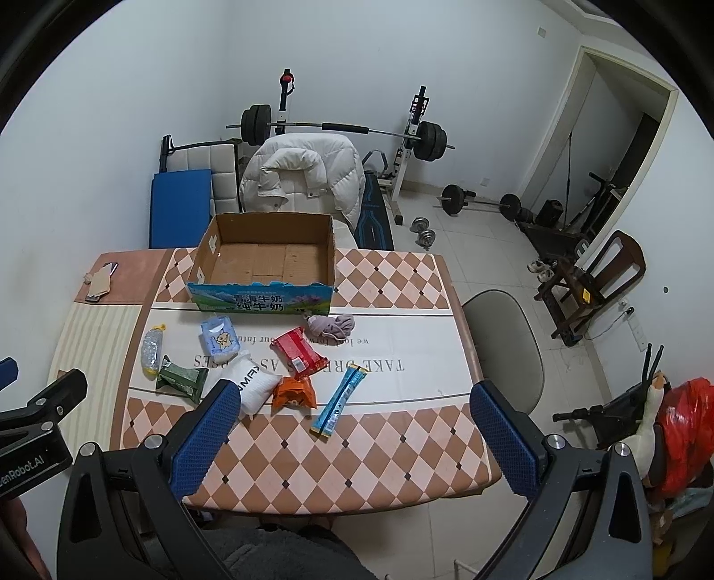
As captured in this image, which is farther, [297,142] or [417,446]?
[297,142]

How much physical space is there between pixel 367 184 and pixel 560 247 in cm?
214.9

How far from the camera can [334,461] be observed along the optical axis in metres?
0.463

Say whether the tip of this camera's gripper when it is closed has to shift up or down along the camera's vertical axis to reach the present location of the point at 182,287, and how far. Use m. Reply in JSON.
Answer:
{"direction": "up", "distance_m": 0.084}

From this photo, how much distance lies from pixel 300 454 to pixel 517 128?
286.9 centimetres

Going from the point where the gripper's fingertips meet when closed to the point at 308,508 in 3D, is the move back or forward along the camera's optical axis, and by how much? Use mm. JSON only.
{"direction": "forward", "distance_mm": 269}

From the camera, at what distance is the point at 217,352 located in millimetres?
512

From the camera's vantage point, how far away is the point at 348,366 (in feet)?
1.889

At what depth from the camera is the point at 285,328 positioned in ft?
1.965

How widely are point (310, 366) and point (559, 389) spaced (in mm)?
1755

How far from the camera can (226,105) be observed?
147.5 cm

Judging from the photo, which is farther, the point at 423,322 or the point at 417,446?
the point at 423,322

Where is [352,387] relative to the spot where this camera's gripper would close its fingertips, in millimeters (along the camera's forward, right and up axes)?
(415, -9, -130)

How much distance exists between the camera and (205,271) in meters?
0.603

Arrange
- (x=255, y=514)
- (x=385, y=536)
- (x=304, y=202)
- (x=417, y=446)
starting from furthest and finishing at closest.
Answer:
(x=304, y=202) > (x=385, y=536) > (x=417, y=446) > (x=255, y=514)

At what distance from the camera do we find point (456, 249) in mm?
2009

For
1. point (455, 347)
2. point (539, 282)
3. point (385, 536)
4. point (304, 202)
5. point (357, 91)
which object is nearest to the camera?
point (455, 347)

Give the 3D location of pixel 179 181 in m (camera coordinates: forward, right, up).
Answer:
(0.929, -0.777, 0.544)

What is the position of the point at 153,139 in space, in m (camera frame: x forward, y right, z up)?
(0.769, -0.874, 0.717)

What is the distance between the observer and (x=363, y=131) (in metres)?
1.624

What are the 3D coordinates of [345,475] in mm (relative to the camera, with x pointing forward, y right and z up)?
(450, -21, -322)

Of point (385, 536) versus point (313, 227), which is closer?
point (313, 227)

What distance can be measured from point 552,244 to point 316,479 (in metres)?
3.024

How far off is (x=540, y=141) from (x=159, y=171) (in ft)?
10.214

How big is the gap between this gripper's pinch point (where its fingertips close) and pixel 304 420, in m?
0.428

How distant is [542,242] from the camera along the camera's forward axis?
2.280m

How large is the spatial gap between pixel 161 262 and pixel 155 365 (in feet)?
1.121
